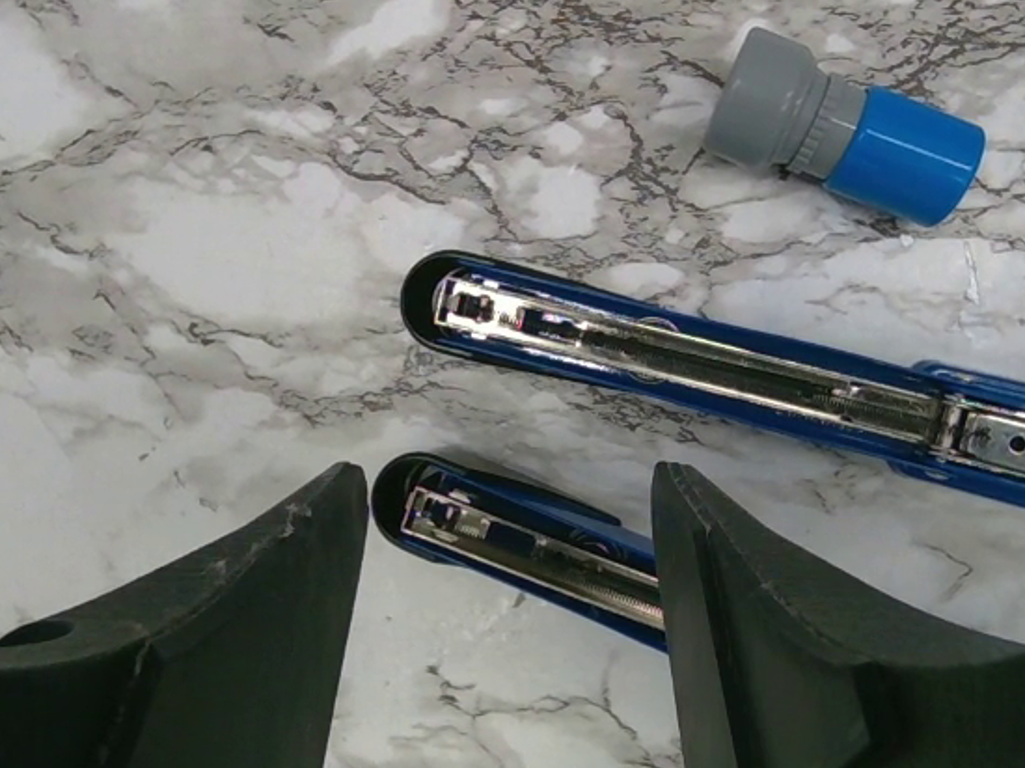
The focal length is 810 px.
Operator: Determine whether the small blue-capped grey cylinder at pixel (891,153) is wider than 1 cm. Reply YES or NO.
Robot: YES
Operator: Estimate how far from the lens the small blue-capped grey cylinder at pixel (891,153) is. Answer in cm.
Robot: 19.6 cm
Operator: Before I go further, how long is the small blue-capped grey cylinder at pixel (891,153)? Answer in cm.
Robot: 6.4 cm
